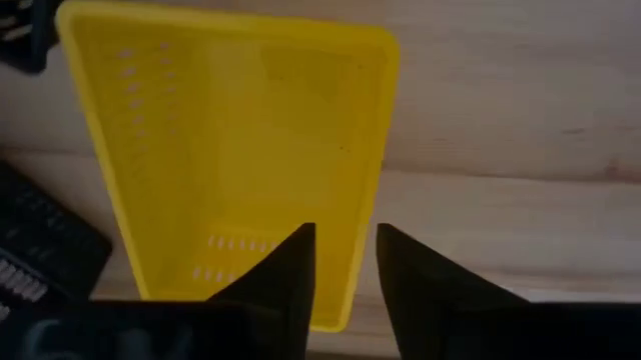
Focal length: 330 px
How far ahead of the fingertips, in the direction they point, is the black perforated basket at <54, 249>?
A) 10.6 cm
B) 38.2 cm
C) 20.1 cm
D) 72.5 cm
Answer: A
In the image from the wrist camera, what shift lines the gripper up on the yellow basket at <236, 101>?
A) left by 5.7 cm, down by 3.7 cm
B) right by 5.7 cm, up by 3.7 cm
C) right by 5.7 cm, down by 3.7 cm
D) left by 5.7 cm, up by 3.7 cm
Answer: D
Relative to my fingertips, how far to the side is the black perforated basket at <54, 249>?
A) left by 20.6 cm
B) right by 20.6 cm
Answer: A
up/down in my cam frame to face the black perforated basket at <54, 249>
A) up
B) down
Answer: B
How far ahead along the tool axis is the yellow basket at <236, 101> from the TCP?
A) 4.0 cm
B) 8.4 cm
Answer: B
